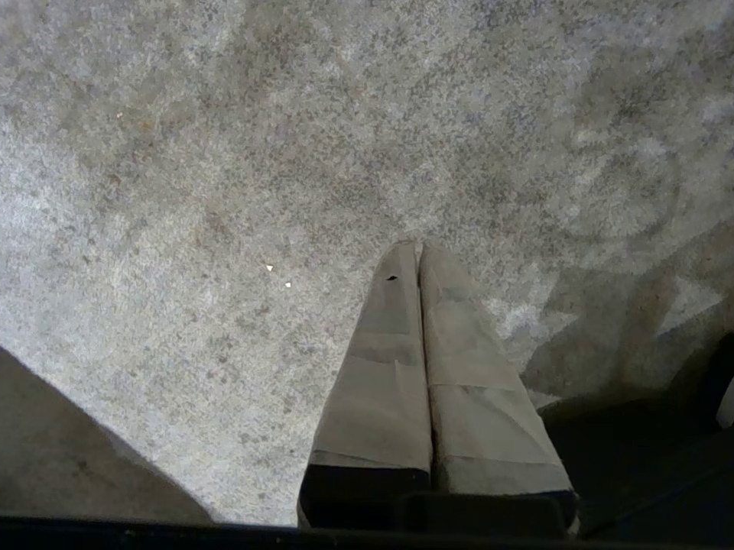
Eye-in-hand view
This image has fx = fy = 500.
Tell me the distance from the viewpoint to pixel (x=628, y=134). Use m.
About 0.394 metres
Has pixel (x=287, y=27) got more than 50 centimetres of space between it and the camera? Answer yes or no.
No
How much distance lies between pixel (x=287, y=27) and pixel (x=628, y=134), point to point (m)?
About 0.281 metres
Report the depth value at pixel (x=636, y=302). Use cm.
About 44.8 centimetres
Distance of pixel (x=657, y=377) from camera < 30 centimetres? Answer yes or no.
No
